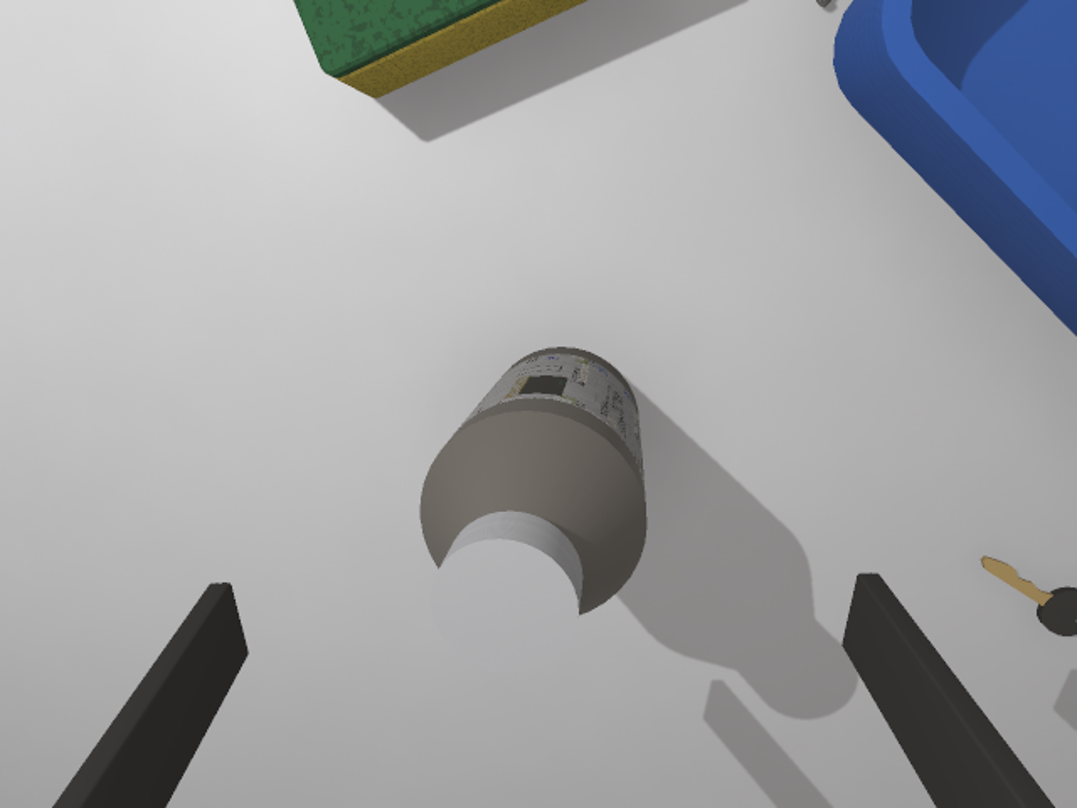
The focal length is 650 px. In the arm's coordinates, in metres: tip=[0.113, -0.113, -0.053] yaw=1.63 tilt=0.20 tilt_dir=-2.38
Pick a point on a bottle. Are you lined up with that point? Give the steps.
Bottle: pixel (535, 509)
Where the gripper would land: (553, 567)
Offset right in the picture ≈ -0.005 m
Offset up in the picture ≈ 0.005 m
Picture right, in the arm's axes = (cos(yaw), sin(yaw)) = (cos(1.63), sin(1.63)) = (-0.059, 0.998)
Picture up, in the arm's axes = (-sin(yaw), cos(yaw)) = (-0.998, -0.059)
Move = offset right × picture right + offset up × picture up = -0.005 × (-0.059, 0.998) + 0.005 × (-0.998, -0.059) = (-0.005, -0.005) m
Goal = tip + move = (0.113, -0.113) + (-0.005, -0.005) = (0.108, -0.118) m
Distance to move = √((-0.005)² + (-0.005)²) = 0.007 m
Lined up (within 0.02 m)? 0.007 < 0.02, so yes
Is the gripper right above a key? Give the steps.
Key: pixel (1050, 603)
Where the gripper would land: (553, 567)
Offset right in the picture ≈ 0.176 m
Offset up in the picture ≈ -0.076 m
Picture right, in the arm's axes = (cos(yaw), sin(yaw)) = (cos(1.63), sin(1.63)) = (-0.059, 0.998)
Picture up, in the arm's axes = (-sin(yaw), cos(yaw)) = (-0.998, -0.059)
Move = offset right × picture right + offset up × picture up = 0.176 × (-0.059, 0.998) + (-0.076) × (-0.998, -0.059) = (0.065, 0.180) m
Goal = tip + move = (0.113, -0.113) + (0.065, 0.180) = (0.178, 0.067) m
Distance to move = √(0.065² + 0.180²) = 0.191 m
Lined up (within 0.02 m)? 0.191 ≥ 0.02, so no
